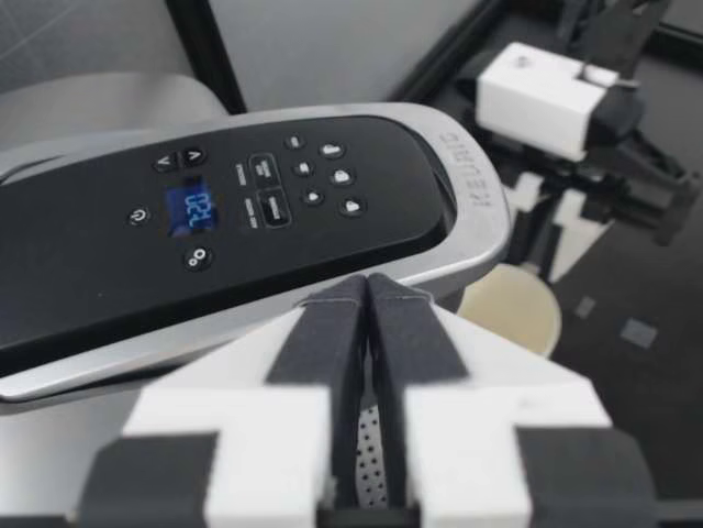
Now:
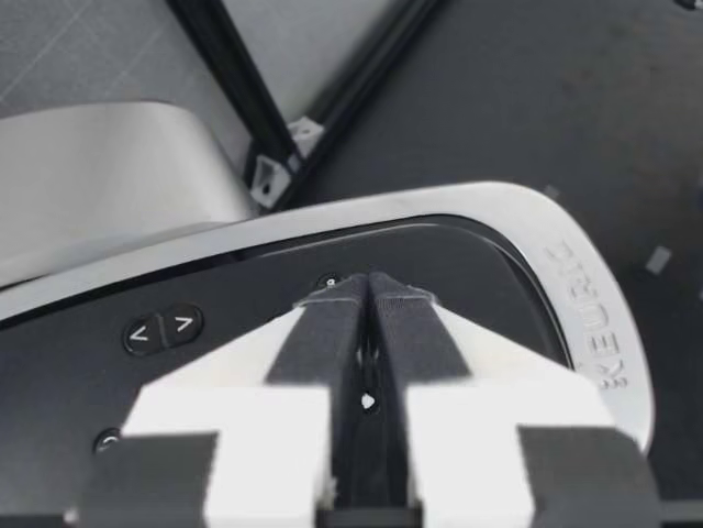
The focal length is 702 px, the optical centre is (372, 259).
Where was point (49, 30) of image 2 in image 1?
[107, 66]
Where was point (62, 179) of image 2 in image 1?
[116, 104]
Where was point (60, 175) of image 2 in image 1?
[116, 102]
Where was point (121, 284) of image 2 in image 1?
[153, 141]
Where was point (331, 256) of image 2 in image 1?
[295, 128]
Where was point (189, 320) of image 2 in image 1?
[198, 155]
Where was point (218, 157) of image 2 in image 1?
[223, 111]
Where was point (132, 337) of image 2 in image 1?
[159, 162]
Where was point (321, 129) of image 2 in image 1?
hidden
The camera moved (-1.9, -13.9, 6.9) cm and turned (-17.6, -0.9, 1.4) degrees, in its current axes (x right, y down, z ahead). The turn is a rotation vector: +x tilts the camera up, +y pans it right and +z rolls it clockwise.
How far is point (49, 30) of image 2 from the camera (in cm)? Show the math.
Match in image 1: (107, 66)
Lens distortion: small
With the camera's turn undone = (107, 66) rotated by (17.6, 0.9, -1.4) degrees = (74, -186)
Parallax in y = -186 − 30 = -216 px
Pixels from centre = -186 − 259 = -445 px
Depth = (focal length × move down − pixels from centre × move ahead) / parallax = (702 × (-13.9) − (-445) × 6.9) / (-216) = (-9757.8 − (-3070.5)) / (-216) = -6687.3 / (-216) = 31.0 cm
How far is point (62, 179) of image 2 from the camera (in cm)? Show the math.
Match in image 1: (116, 104)
Lens distortion: small
With the camera's turn undone = (116, 104) rotated by (17.6, 0.9, -1.4) degrees = (90, -138)
Parallax in y = -138 − 179 = -317 px
Pixels from centre = -138 − 259 = -397 px
Depth = (focal length × move down − pixels from centre × move ahead) / parallax = (702 × (-13.9) − (-397) × 6.9) / (-317) = (-9757.8 − (-2739.3)) / (-317) = -7018.5 / (-317) = 22.1 cm
